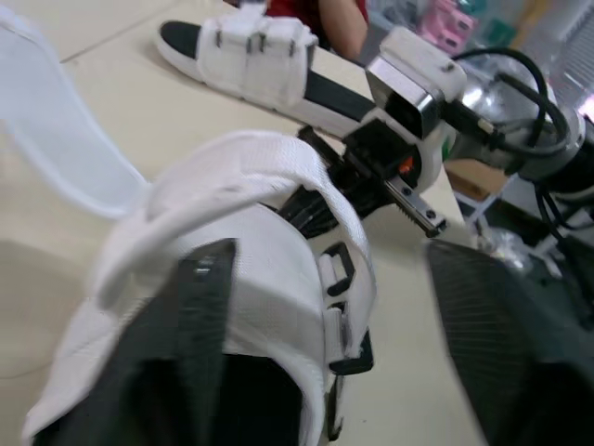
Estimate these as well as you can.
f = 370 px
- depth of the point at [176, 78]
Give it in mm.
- Approx. 349 mm.
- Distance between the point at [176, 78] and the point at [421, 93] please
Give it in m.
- Approx. 0.259 m.
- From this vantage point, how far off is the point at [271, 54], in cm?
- Approx. 34.1 cm.
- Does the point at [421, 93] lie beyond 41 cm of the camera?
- No.
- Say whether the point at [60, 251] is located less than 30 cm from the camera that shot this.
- Yes.
